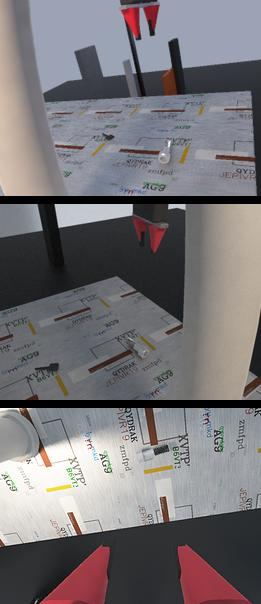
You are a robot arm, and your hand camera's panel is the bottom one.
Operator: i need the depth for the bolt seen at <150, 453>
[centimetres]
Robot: Maybe 32.5 cm.
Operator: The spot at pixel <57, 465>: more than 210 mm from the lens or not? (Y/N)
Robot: Y
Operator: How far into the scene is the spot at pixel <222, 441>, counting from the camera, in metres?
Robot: 0.321 m from the camera.
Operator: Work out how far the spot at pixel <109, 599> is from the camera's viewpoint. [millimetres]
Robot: 2105 mm or so.
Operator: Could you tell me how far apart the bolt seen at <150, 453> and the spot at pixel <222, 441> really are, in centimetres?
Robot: Around 13.9 cm.
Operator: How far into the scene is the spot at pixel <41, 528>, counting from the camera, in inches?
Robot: Roughly 18.0 in from the viewpoint.
